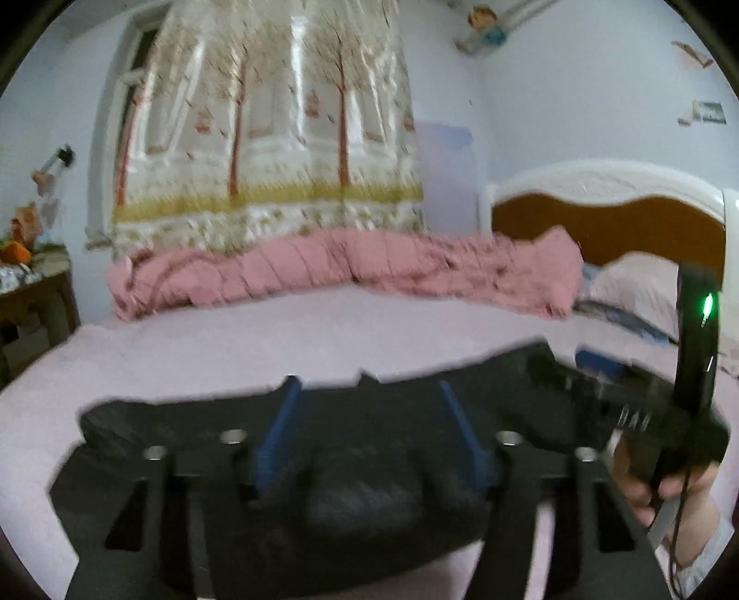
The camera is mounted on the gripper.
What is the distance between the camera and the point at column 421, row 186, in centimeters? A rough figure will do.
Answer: About 141 cm
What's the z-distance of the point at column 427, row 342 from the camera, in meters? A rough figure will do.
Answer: About 0.57 m
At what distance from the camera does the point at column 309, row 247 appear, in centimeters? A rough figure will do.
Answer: About 104 cm
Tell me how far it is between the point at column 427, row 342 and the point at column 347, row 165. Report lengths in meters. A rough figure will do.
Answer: About 1.01 m
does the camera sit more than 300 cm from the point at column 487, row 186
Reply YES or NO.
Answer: NO
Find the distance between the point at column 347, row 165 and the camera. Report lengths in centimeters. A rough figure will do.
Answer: About 122 cm
